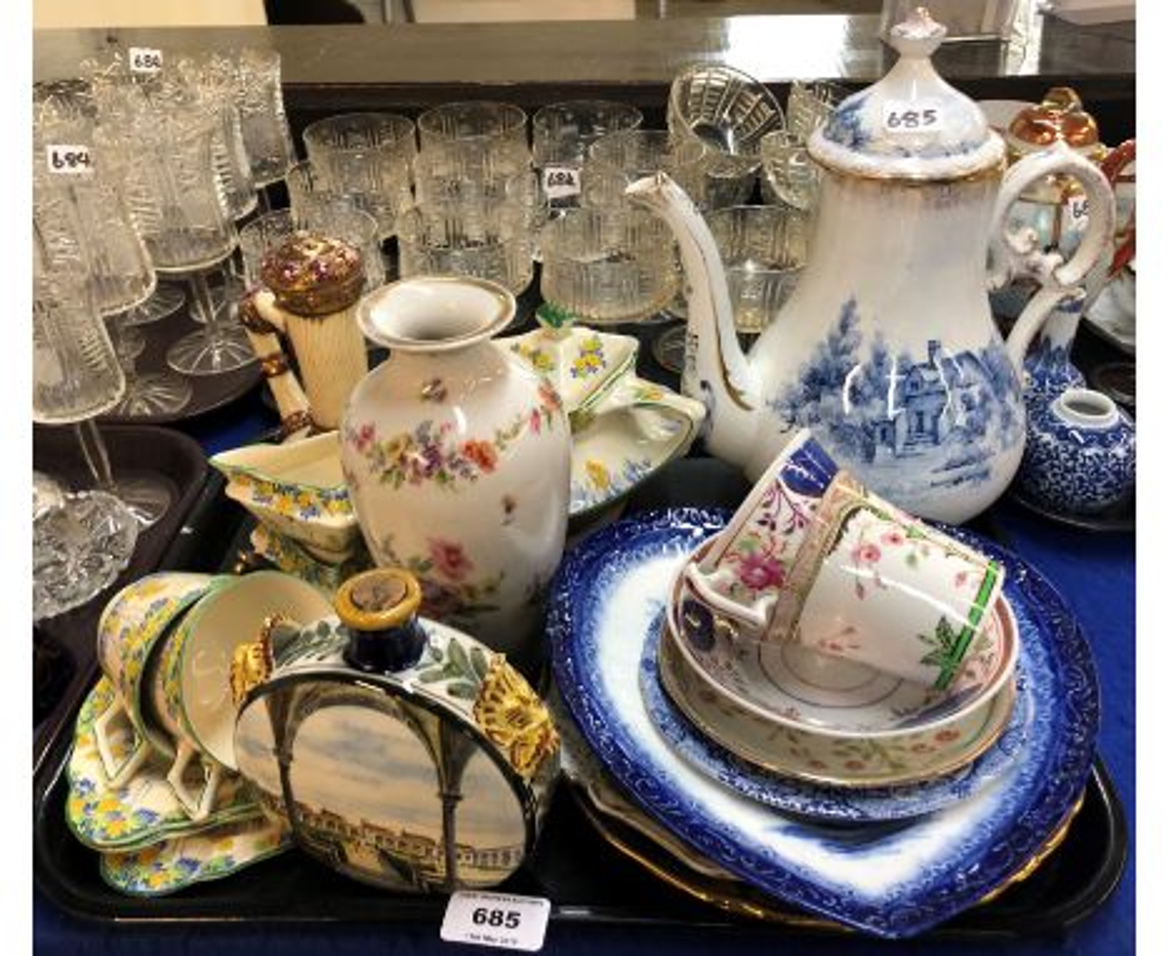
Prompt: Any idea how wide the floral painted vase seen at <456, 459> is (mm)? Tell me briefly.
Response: 105 mm wide.

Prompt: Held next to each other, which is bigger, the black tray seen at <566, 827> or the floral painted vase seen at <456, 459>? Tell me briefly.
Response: The black tray, in real size.

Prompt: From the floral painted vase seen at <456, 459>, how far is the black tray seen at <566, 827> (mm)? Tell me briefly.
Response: 184 mm

